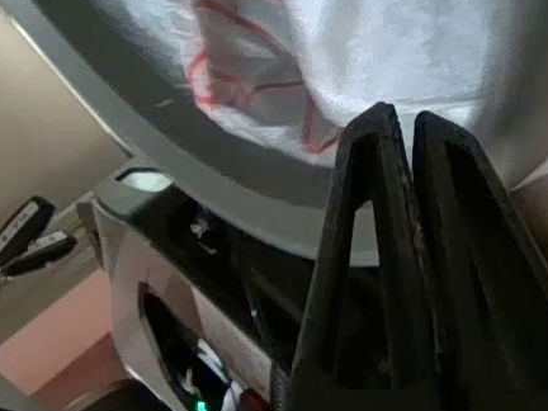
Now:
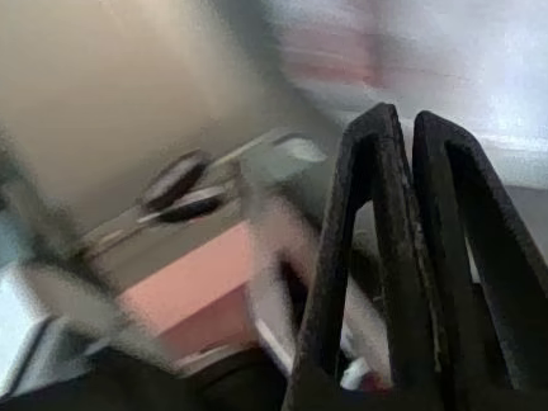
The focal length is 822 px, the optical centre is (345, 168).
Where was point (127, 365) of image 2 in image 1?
out of view
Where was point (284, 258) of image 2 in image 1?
[147, 294]
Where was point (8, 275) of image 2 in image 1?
out of view
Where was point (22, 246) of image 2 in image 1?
out of view
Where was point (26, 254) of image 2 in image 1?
out of view
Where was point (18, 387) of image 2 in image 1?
out of view
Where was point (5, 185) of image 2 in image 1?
out of view
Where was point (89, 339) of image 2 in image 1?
out of view
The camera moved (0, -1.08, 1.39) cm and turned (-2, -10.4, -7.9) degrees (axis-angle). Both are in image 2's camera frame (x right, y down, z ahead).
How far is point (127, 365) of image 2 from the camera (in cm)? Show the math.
In image 1: out of view, so can't triangulate
Depth ≈ 50.8 cm
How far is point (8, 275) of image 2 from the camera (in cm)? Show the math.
In image 1: out of view, so can't triangulate
Depth ≈ 53.7 cm
